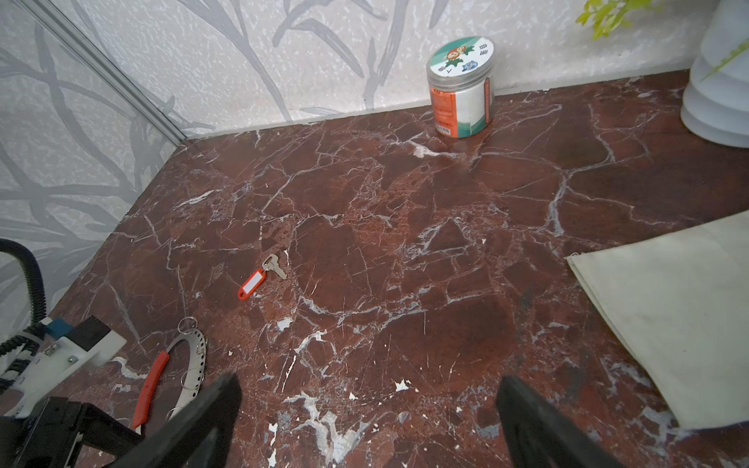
**Question:** How far is the jar from the closed-fingertip point along each camera axis (x right, y down, z forward)? Report x, y, z in m, measured from the fingertips.
**Answer:** (0.115, -0.242, 0.224)

**Question:** Hey, could you tell me where the key tag sits relative to the gripper camera? Give me x, y, z in m, with the axes defined as x right, y down, z forward.
**Answer:** (-0.160, 0.065, 0.371)

